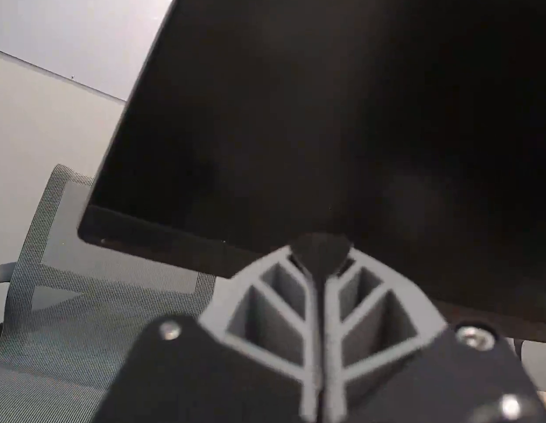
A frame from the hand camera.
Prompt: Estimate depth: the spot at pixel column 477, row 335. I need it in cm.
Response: About 7.8 centimeters from the camera.

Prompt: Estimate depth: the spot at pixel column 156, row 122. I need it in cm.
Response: About 16.0 centimeters from the camera.

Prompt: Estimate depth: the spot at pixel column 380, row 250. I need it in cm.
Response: About 21.5 centimeters from the camera.

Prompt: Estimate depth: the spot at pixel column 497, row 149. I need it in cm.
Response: About 23.2 centimeters from the camera.

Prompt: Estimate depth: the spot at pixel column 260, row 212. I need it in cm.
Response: About 18.4 centimeters from the camera.

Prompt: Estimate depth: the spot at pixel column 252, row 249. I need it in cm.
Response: About 18.7 centimeters from the camera.

